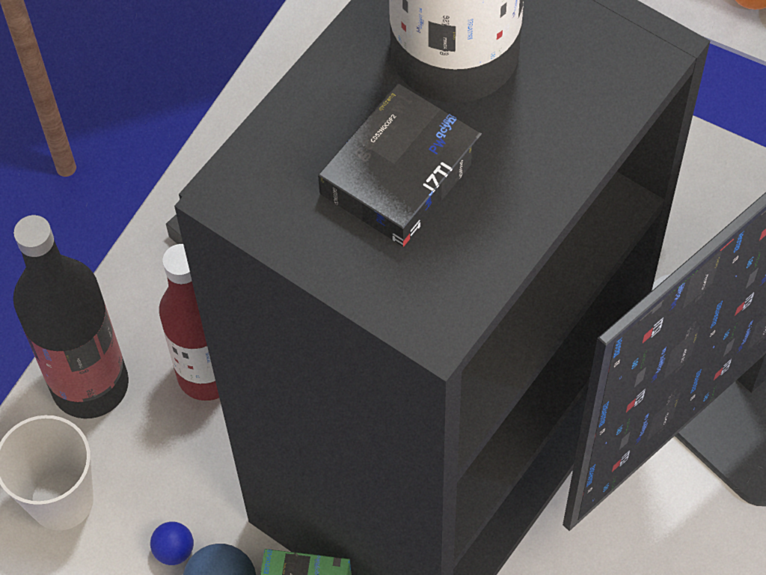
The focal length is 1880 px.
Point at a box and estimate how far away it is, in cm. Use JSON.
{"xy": [400, 164], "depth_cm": 121.3}
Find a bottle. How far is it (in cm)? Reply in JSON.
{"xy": [67, 326], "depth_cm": 163.9}
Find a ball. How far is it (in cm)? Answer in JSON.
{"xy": [171, 543], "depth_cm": 170.6}
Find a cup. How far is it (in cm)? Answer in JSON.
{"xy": [48, 471], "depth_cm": 176.9}
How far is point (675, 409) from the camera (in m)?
1.56
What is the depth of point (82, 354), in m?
1.69
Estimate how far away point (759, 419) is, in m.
1.78
